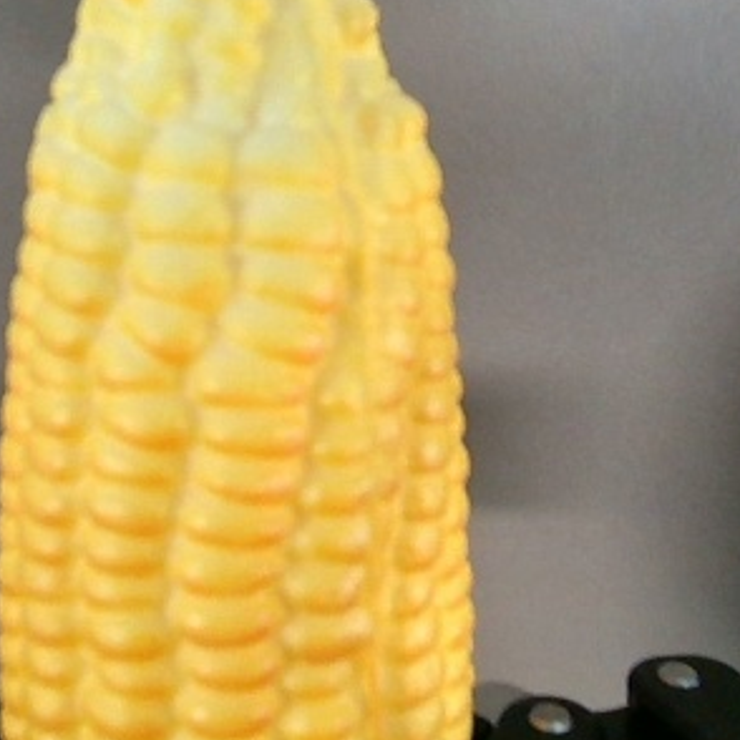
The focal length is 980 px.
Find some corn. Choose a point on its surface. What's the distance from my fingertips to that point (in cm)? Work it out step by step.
Where the fingertips would meet: at (266, 622), depth ≈ 16.4 cm
Corn: at (232, 567), depth ≈ 8.6 cm
Forward = object depth - fingertip depth = 8.6 - 16.4 = -7.8 cm
Right of the fingertips ≈ 0.2 cm
Down from the fingertips ≈ -3.3 cm
Straight-line distance = √(forward² + right² + down²) = √((-7.8)² + 0.2² + (-3.3)²) = 8.5 cm
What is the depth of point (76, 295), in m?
0.086
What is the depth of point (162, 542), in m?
0.087
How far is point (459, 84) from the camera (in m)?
0.179
